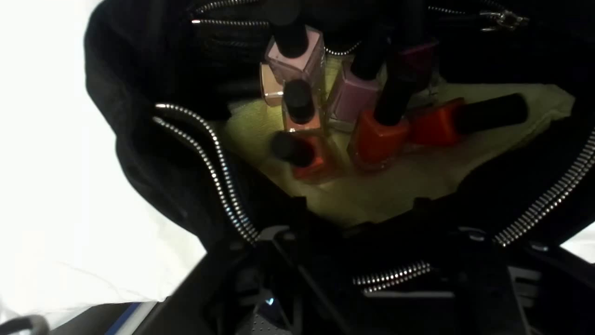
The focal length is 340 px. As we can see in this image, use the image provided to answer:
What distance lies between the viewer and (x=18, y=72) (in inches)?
12.12

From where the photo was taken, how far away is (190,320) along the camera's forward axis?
8.4 centimetres

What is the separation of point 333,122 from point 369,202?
6.4 cm

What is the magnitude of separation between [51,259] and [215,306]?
1.450ft

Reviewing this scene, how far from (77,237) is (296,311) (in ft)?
1.278

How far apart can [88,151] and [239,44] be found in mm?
220

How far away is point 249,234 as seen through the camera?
154 millimetres

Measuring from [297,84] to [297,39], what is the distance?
23mm

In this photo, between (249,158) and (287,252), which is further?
(249,158)

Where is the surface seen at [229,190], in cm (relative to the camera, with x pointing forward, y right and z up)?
(15.7, -3.2, -1.0)

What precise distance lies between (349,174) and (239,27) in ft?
0.411

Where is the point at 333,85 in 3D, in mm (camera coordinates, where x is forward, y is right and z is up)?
(238, 24, 58)

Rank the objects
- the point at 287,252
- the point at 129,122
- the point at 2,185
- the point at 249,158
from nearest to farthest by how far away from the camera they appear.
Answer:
the point at 287,252 < the point at 129,122 < the point at 249,158 < the point at 2,185

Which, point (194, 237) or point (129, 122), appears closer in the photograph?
point (129, 122)

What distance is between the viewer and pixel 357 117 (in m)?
0.238

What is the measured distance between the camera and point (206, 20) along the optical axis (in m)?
0.201

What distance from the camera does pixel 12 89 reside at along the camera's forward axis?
12.47 inches

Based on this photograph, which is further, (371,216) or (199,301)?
(371,216)

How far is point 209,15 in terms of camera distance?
0.659ft

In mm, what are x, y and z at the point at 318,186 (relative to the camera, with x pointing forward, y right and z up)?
(256, 14, -13)

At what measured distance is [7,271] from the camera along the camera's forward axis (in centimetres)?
43.9

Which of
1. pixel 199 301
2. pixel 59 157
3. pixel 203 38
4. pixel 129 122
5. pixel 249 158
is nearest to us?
pixel 199 301

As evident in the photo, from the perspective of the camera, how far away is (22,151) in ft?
1.144
